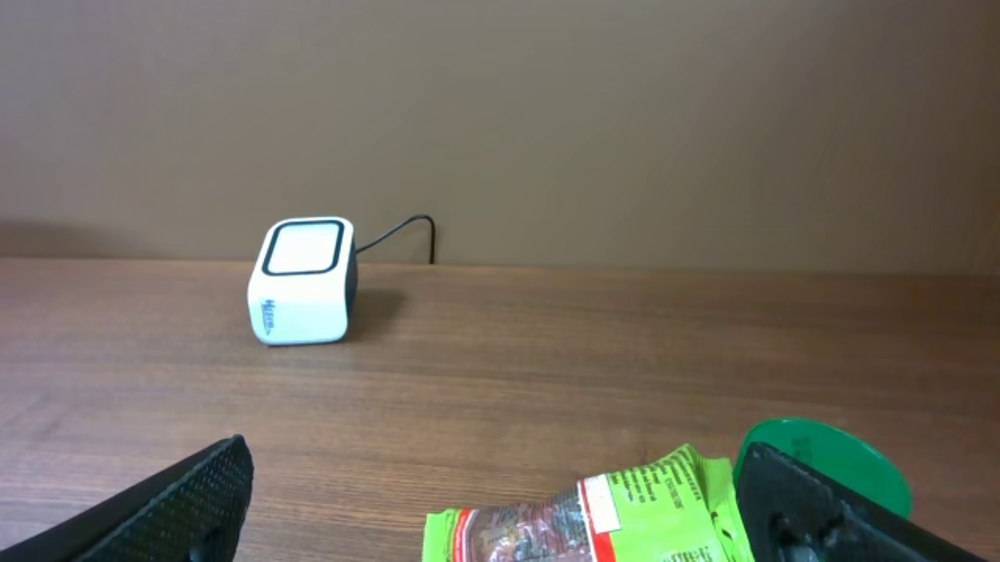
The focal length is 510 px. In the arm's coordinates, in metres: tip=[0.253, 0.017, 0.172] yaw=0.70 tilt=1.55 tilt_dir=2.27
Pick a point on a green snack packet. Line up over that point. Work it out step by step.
Green snack packet: pixel (647, 514)
Where the gripper would land: below the picture
Error right in the picture ~ 0.067 m
Error up in the picture ~ 0.091 m
Picture right, in the arm's axes = (cos(yaw), sin(yaw)) = (cos(0.70), sin(0.70)) = (0.765, 0.644)
Picture up, in the arm's axes = (-sin(yaw), cos(yaw)) = (-0.644, 0.765)
Move = error right * picture right + error up * picture up = 0.067 * (0.765, 0.644) + 0.091 * (-0.644, 0.765) = (-0.007, 0.113) m
New position = tip + move = (0.253, 0.017) + (-0.007, 0.113) = (0.246, 0.130) m
Distance to move = sqrt((-0.007)**2 + 0.113**2) = 0.113 m
Lined up to begin with (within 0.02 m)? 0.113 >= 0.02, so no
